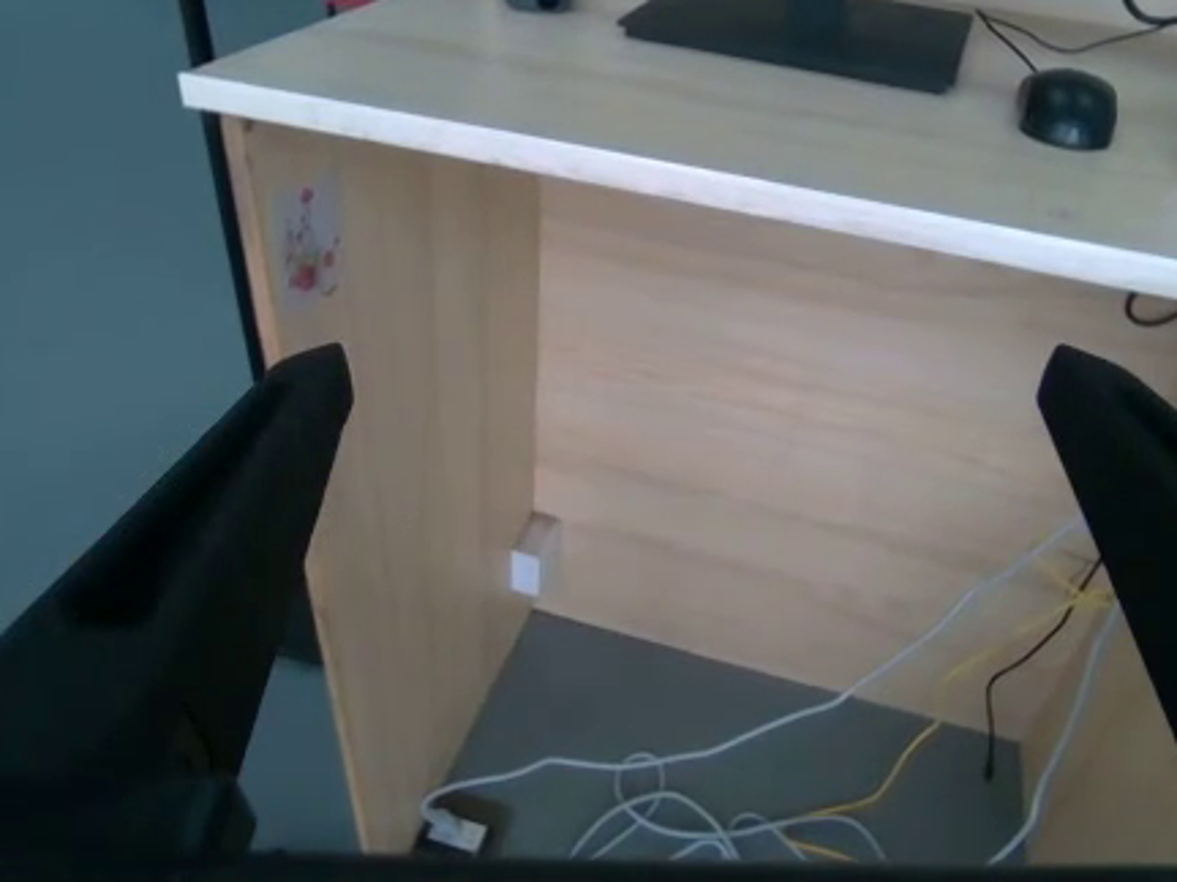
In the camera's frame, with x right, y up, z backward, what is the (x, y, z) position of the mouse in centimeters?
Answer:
[25.0, 17.2, -50.7]
